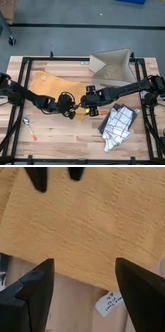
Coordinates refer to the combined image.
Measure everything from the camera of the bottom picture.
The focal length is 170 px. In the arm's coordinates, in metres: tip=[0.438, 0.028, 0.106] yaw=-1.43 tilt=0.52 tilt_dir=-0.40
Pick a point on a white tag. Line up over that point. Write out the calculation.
White tag: at (108, 301)
Spot straight below the gripper: (53, 260)
Error right in the image ≈ 0.084 m
Error up in the image ≈ -0.061 m
Image right, in the arm's axes = (cos(yaw), sin(yaw)) = (cos(-1.43), sin(-1.43)) = (0.140, -0.990)
Image up, in the arm's axes = (-sin(yaw), cos(yaw)) = (0.990, 0.140)
Move = error right × image right + error up × image up = 0.084 × (0.140, -0.990) + (-0.061) × (0.990, 0.140) = (-0.049, -0.092) m
New position = tip + move = (0.438, 0.028) + (-0.049, -0.092) = (0.389, -0.064) m
Length of the move = √((-0.049)² + (-0.092)²) = 0.104 m
Already lined up (within 0.02 m)? 0.104 ≥ 0.02, so no
